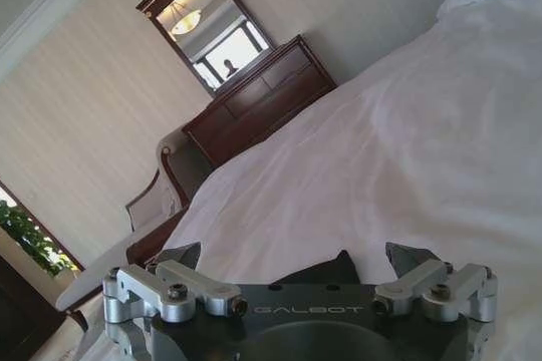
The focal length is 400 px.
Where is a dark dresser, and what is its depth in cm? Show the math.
Location: (290, 79)
Endpoints: (198, 146), (317, 59)
Size in the image = sqrt((317 - 198)^2 + (146 - 59)^2) = 147 px
Real size: about 113.0 cm
Depth = focal length * real size / size in the image = 400 * 113.0 / 147 = 307.5 cm
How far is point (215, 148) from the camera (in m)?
3.10
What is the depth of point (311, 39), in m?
3.22
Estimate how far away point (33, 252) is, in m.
4.72
